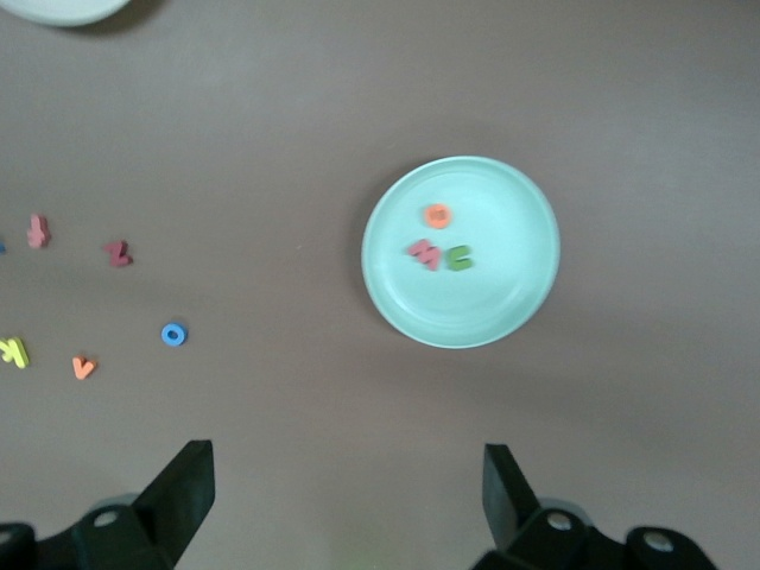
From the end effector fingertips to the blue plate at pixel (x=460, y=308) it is 35.2 cm.
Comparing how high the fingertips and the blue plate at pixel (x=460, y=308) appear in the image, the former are lower.
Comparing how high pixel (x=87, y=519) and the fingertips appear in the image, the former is lower.
